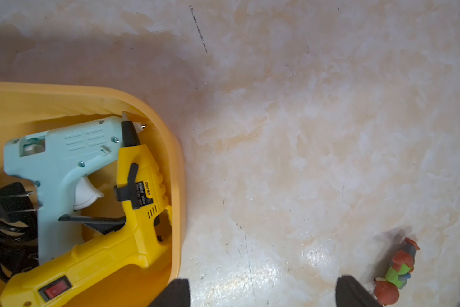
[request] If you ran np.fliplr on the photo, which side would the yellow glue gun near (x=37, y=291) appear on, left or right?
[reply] Right.
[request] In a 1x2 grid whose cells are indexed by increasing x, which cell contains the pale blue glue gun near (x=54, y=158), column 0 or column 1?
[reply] Column 0.
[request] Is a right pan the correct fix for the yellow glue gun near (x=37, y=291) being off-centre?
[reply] No.
